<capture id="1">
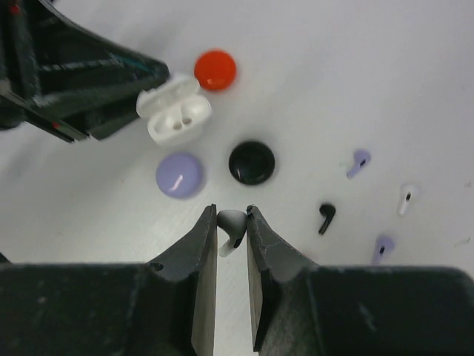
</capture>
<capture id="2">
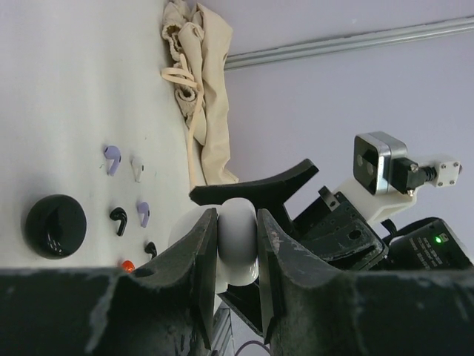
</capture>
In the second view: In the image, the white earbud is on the left.
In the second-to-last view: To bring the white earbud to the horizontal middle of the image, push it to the left.
